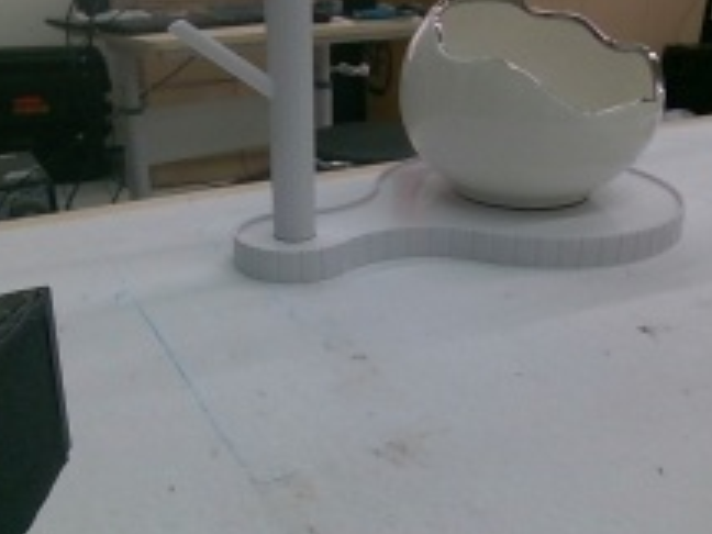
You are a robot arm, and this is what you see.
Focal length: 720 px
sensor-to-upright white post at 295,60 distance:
31.1 cm
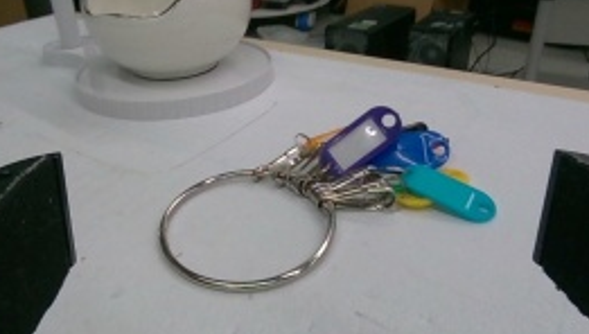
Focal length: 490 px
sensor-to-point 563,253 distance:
9.4 cm
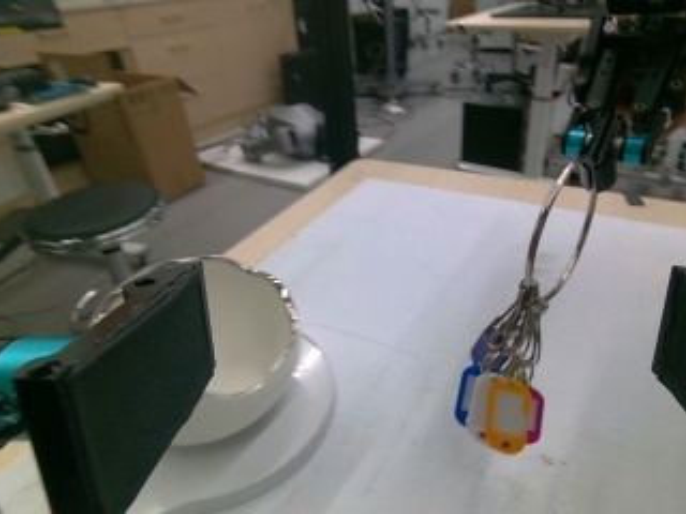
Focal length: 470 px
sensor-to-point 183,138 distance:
229.6 cm
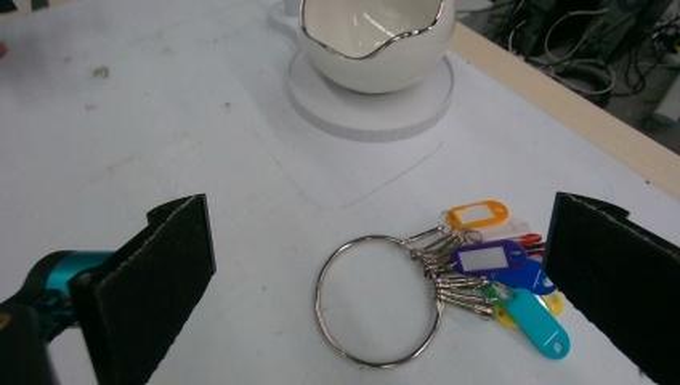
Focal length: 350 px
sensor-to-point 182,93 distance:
35.6 cm
